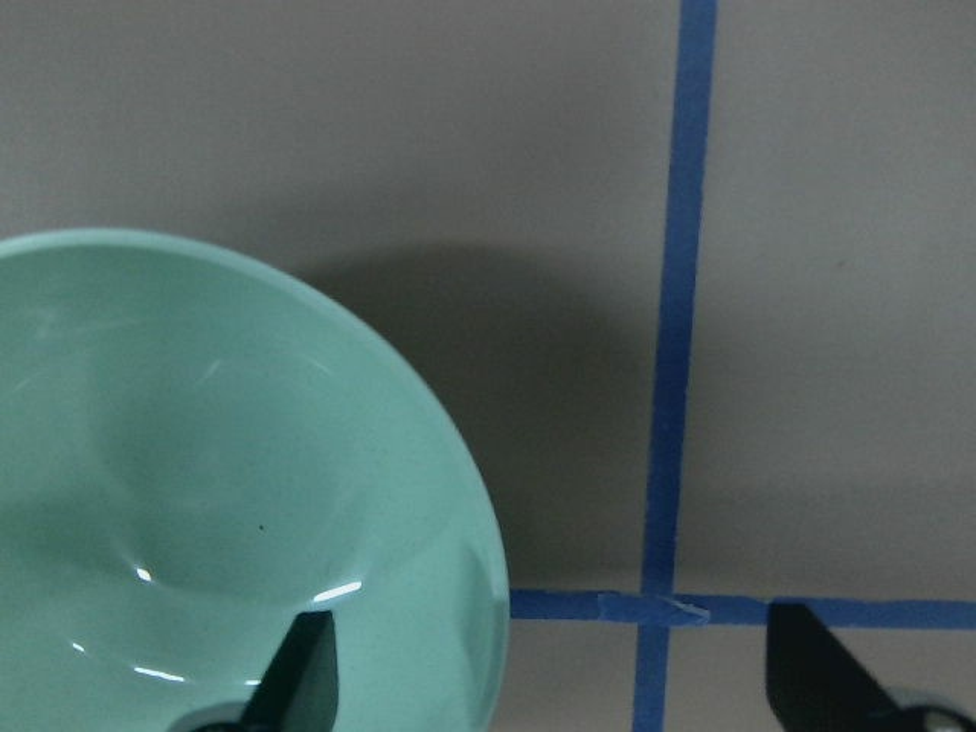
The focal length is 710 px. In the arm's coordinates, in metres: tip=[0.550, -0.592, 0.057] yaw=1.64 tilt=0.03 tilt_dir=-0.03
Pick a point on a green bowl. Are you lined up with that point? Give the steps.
Green bowl: at (229, 464)
Where the gripper would land: (535, 534)
Gap right in the picture ≈ -0.085 m
Gap up in the picture ≈ 0.027 m
Picture right, in the arm's axes = (cos(yaw), sin(yaw)) = (cos(1.64), sin(1.64)) = (-0.069, 0.998)
Picture up, in the arm's axes = (-sin(yaw), cos(yaw)) = (-0.998, -0.069)
Move = gap right × picture right + gap up × picture up = -0.085 × (-0.069, 0.998) + 0.027 × (-0.998, -0.069) = (-0.021, -0.087) m
Target = tip + move = (0.550, -0.592) + (-0.021, -0.087) = (0.529, -0.679) m
Distance to move = √((-0.021)² + (-0.087)²) = 0.089 m
Lined up (within 0.02 m)? 0.089 ≥ 0.02, so no
